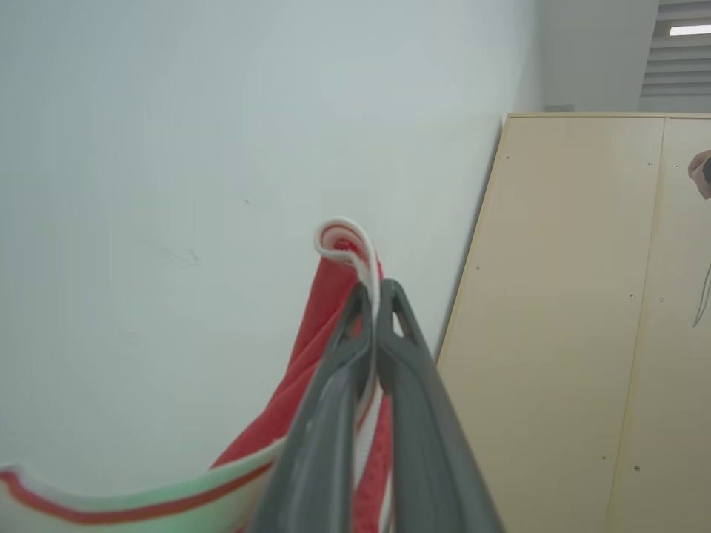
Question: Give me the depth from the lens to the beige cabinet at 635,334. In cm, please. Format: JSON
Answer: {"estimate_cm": 73.5}

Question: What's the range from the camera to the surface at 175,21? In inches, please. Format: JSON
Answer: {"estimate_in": 12.0}

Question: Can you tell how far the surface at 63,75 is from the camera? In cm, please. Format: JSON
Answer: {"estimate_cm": 24.9}

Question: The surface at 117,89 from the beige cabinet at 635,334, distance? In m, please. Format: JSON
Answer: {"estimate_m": 0.953}

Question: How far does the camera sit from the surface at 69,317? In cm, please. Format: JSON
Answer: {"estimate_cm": 26.8}

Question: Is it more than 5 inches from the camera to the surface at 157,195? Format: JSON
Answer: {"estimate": true}

